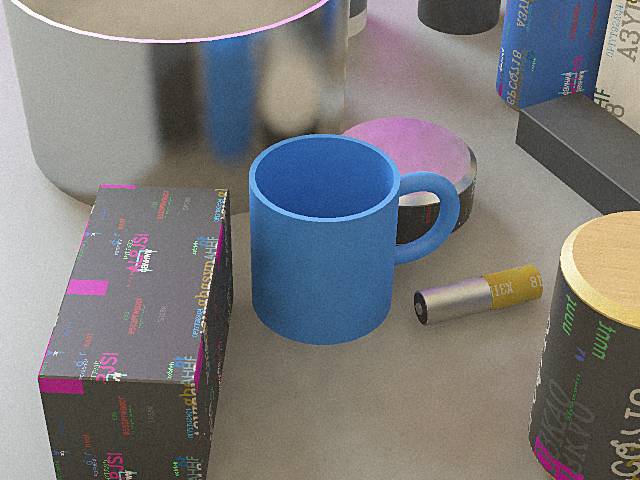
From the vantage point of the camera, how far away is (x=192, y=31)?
31.28 inches

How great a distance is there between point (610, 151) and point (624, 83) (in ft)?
0.207

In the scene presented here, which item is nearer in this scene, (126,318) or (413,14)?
(126,318)

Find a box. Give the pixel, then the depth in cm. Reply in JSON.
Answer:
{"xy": [141, 337], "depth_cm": 47.8}

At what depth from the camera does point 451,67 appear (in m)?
0.796

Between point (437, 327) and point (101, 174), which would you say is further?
point (101, 174)

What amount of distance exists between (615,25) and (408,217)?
188mm

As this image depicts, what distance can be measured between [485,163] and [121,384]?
1.054 feet

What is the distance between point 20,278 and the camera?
615mm

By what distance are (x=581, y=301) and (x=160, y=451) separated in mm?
183

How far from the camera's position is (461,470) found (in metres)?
0.517

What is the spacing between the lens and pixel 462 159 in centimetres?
64.7

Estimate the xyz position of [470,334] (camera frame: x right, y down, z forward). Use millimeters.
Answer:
(76, 48, 587)

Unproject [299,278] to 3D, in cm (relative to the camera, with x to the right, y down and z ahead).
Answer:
(-1.0, 1.8, 55.4)

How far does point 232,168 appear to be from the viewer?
64.0cm

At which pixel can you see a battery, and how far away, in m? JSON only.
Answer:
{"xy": [477, 295], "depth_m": 0.587}

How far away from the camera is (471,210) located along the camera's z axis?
658 millimetres

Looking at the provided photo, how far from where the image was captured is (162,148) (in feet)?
2.046

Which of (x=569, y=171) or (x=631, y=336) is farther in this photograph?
(x=569, y=171)
